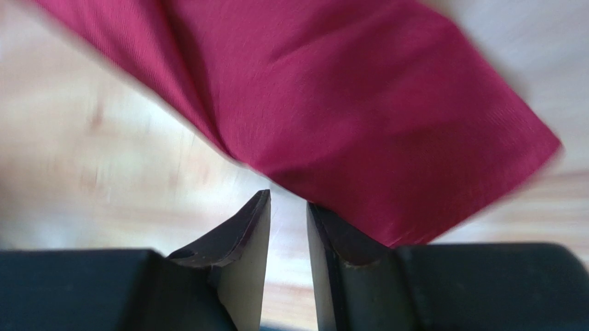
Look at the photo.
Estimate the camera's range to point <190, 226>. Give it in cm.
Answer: 20.5 centimeters
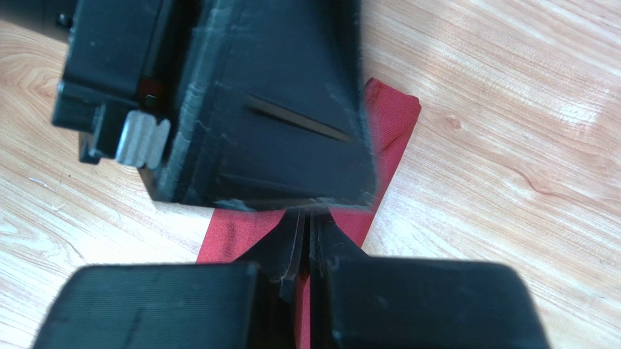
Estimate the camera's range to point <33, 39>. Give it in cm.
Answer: 19.1 centimeters
